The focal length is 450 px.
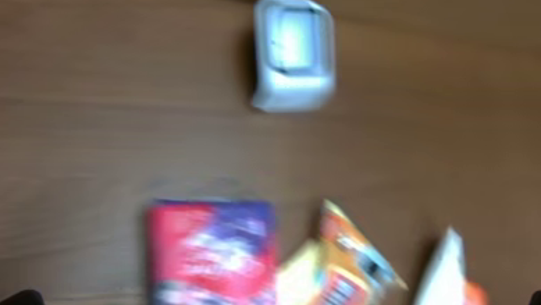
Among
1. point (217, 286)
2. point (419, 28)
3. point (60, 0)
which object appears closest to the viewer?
point (217, 286)

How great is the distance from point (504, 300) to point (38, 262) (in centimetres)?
63.0

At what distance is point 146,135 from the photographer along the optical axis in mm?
532

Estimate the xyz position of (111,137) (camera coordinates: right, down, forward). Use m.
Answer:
(-0.180, -0.017, 0.517)

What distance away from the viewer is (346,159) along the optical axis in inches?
24.70

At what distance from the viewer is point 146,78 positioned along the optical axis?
0.551 metres

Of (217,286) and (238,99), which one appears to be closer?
(217,286)

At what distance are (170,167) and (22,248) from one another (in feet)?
0.563

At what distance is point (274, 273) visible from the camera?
0.482m

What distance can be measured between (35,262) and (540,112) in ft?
2.735

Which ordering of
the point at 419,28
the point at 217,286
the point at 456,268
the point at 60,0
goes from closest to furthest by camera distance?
1. the point at 217,286
2. the point at 60,0
3. the point at 456,268
4. the point at 419,28

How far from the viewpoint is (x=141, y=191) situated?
0.512m

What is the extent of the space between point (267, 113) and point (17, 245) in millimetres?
324

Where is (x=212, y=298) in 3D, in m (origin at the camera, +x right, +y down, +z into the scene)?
(-0.058, 0.145, 0.449)

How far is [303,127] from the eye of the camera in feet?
2.022

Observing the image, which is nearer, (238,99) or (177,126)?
(177,126)

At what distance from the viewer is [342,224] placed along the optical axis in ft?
1.789

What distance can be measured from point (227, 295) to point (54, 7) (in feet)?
1.266

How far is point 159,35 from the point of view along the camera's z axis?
1.880 feet

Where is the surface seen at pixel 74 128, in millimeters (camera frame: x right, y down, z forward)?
(-217, -26, 504)

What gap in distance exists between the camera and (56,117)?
50.0 centimetres

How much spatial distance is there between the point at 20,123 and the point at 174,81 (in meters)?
0.178

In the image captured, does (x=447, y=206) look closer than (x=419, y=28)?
Yes
